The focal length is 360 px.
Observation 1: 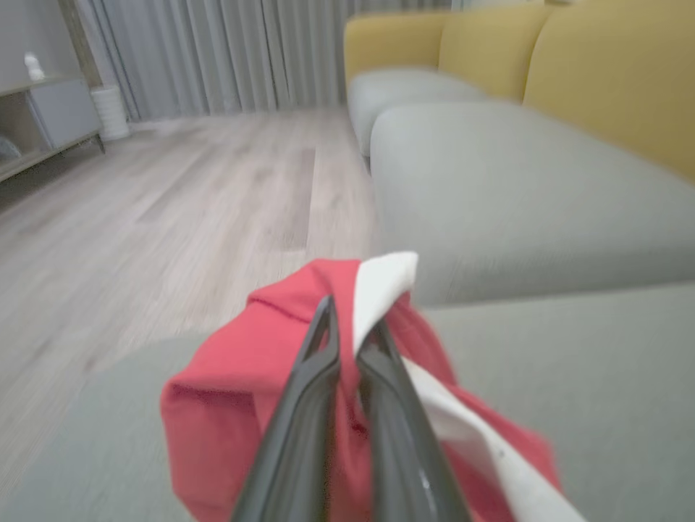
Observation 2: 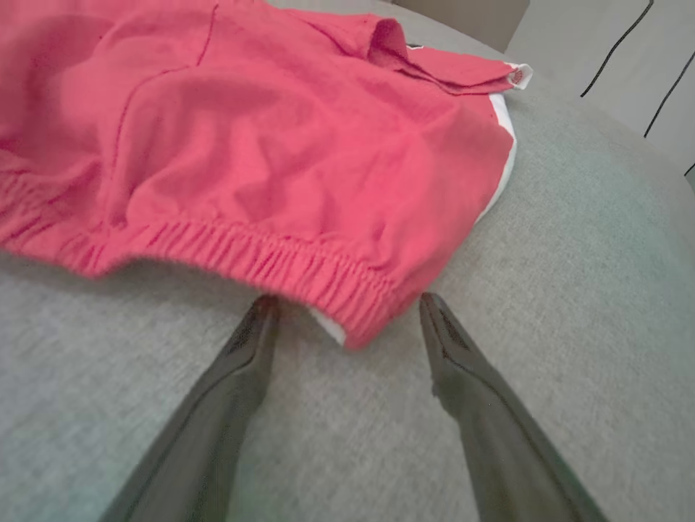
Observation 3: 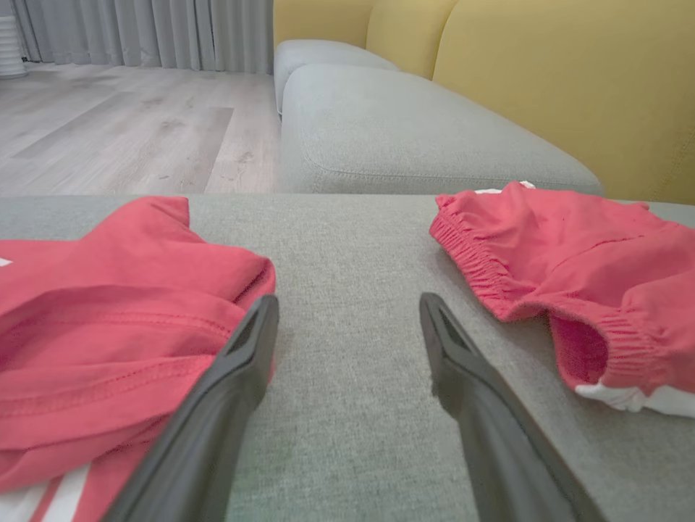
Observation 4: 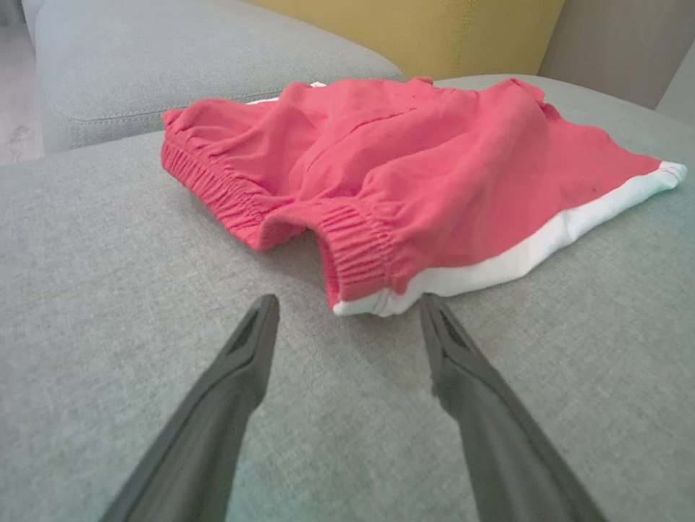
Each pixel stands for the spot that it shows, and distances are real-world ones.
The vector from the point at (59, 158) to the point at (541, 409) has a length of 1 foot.
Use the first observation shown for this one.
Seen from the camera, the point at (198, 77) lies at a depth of 10 feet.
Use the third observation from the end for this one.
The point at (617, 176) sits 1 foot from the camera.
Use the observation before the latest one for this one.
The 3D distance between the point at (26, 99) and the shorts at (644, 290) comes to 9 feet.
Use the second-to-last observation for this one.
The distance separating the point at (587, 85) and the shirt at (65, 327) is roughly 3 feet.
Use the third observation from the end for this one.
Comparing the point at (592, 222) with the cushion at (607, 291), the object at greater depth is the point at (592, 222).
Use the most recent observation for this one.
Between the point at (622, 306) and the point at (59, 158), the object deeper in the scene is the point at (59, 158).
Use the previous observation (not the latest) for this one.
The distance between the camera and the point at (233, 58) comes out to 10 feet.
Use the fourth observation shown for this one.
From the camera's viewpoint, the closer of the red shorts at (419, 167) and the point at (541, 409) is the point at (541, 409).
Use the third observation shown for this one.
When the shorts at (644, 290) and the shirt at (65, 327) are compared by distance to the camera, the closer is the shirt.
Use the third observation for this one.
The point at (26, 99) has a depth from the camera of 6 feet.
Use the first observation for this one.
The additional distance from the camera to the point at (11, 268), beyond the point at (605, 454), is 3 feet.
